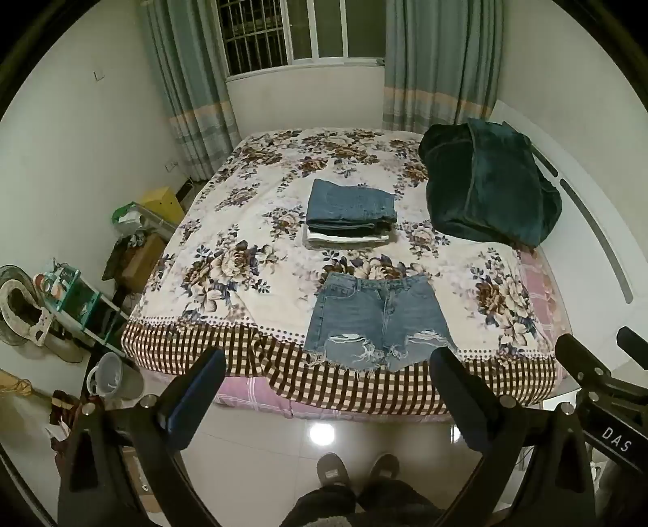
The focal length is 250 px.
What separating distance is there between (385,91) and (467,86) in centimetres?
69.7

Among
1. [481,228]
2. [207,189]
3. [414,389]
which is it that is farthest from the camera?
[207,189]

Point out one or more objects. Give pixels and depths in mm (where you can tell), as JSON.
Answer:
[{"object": "dark green blanket", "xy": [490, 190], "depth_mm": 920}, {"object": "bin", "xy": [109, 376]}, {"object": "floral sheet", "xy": [251, 210], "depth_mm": 1274}]

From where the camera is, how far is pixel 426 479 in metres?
0.904

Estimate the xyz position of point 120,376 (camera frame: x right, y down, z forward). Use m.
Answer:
(-1.227, 0.582, 1.037)

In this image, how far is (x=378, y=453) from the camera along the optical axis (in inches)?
40.86

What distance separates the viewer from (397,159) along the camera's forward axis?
1.467 metres

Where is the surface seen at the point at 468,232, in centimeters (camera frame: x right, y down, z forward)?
(68.4, -22.3, 103.9)

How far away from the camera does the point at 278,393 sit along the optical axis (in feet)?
2.445

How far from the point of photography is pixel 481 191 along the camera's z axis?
93.7 cm

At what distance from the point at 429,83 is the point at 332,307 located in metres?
1.906

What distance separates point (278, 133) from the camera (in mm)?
1856

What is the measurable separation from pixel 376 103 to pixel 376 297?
177.9 cm

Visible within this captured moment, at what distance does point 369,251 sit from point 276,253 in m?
0.404

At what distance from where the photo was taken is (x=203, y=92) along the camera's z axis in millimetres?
1637

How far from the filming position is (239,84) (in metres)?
1.700

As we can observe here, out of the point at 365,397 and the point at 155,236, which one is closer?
the point at 365,397

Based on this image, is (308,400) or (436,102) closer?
(308,400)
